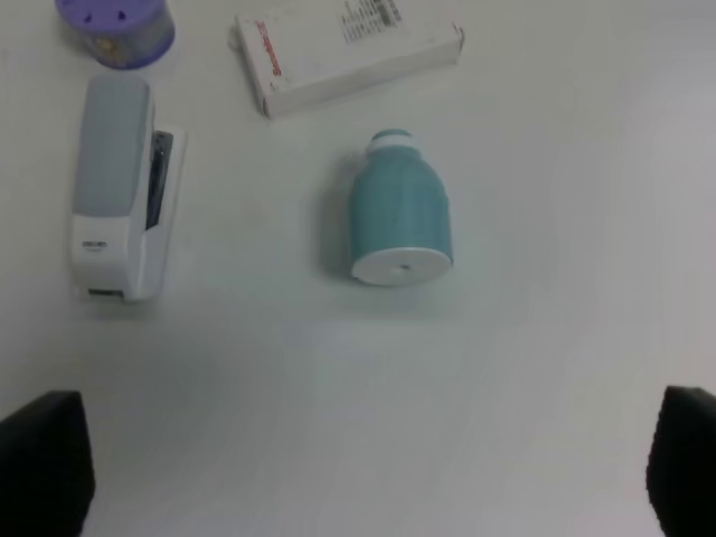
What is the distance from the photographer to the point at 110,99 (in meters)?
0.411

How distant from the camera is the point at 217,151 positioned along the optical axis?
48.5cm

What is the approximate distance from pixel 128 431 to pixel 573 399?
0.898ft

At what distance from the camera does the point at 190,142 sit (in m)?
0.488

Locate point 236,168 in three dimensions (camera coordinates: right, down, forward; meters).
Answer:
(-0.085, -0.074, 0.479)

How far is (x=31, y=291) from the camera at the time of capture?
451 mm

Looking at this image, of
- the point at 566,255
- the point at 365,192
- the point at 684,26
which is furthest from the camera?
the point at 684,26

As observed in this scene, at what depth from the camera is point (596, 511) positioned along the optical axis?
0.393 m

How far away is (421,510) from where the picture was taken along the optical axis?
0.396m

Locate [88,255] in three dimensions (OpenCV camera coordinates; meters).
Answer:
(-0.156, -0.010, 0.398)

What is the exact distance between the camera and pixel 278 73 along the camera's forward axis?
473 mm

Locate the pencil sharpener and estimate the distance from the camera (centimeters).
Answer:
(398,219), 36.8 centimeters

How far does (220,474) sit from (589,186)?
0.307 metres

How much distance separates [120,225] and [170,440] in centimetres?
13.4

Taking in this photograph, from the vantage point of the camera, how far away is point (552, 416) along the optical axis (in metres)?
0.412

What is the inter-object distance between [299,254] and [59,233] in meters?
0.165

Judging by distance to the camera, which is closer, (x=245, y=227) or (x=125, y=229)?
(x=125, y=229)

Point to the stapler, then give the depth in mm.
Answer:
(114, 185), 402 mm

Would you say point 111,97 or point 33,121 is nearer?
point 111,97
